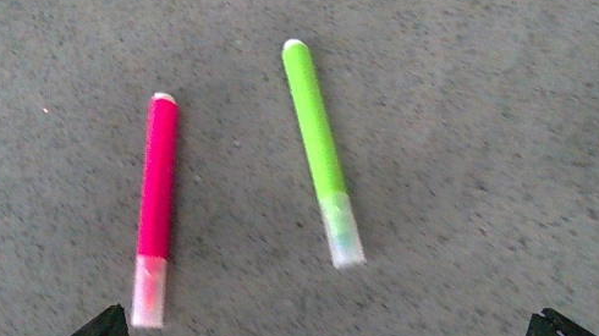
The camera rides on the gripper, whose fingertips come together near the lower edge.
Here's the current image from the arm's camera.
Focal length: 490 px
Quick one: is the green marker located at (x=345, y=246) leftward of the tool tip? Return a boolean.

False

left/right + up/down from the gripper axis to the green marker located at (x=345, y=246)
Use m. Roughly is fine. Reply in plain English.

To center the green marker located at (x=345, y=246) on the tool axis, the gripper moves 0.02 m right and 0.06 m down.

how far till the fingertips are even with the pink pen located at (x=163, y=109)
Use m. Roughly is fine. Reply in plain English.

Projected onto the approach axis, the distance from the fingertips to the pink pen located at (x=163, y=109) comes to 0.20 m.

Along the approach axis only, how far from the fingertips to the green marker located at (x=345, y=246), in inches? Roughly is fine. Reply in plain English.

The along-axis distance from the fingertips to the green marker located at (x=345, y=246) works out to 5 in.

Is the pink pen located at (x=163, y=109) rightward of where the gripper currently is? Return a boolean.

False

